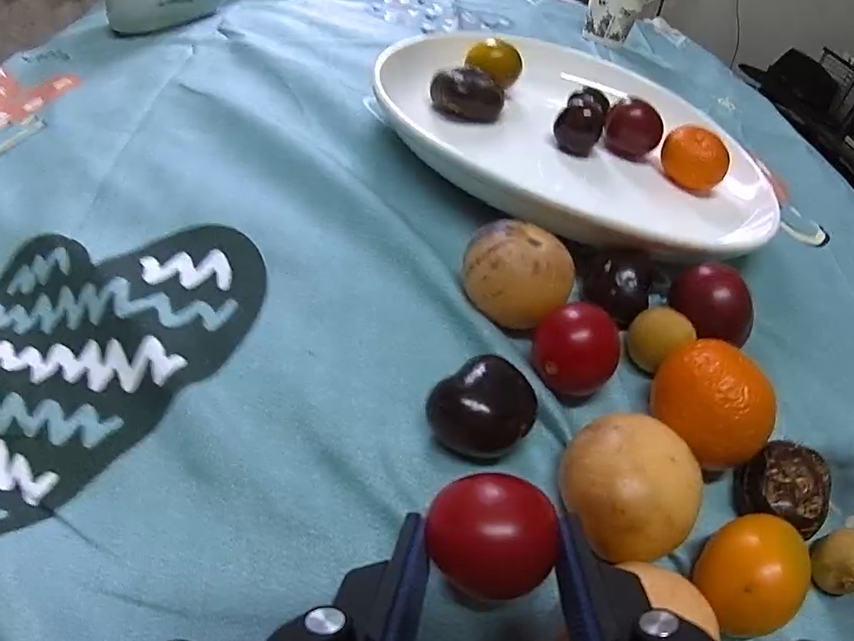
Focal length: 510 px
Question: I'm curious how wide the small red fruit @ x=574, y=348 is. I need it in mm.
Answer: approximately 32 millimeters

Question: The paper cup @ x=615, y=5 and the small red fruit @ x=574, y=348: distance? I need it in mm.
Answer: approximately 545 millimeters

Question: Is it the white plate or the small red fruit @ x=574, y=348 that's closer to the camera?
Answer: the small red fruit

